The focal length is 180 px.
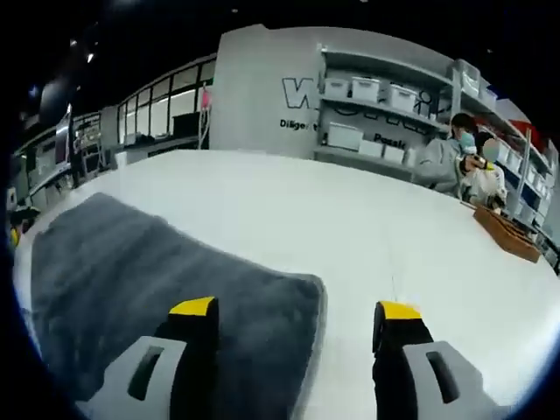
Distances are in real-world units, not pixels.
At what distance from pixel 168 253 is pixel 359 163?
2.38 metres

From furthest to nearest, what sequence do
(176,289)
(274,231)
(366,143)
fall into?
1. (366,143)
2. (274,231)
3. (176,289)

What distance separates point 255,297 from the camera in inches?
6.28

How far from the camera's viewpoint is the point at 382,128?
1972mm

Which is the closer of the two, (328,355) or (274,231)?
(328,355)

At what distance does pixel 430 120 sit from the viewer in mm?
1272

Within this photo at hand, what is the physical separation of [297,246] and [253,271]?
0.259 feet

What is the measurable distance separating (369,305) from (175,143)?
9.389 feet

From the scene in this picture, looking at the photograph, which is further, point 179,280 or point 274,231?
point 274,231

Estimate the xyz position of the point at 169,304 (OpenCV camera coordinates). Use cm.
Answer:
(-11.5, 8.1, 13.4)

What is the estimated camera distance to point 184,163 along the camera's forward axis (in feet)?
2.20

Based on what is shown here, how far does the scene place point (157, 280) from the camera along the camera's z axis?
6.09 inches

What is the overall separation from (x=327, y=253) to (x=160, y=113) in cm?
534.8

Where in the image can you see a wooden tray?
(507,234)

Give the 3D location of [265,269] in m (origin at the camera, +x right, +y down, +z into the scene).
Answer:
(-0.027, 0.056, 0.195)

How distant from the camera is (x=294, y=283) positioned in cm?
17.7

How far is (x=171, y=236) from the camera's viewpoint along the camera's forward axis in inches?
8.87

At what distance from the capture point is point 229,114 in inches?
92.77
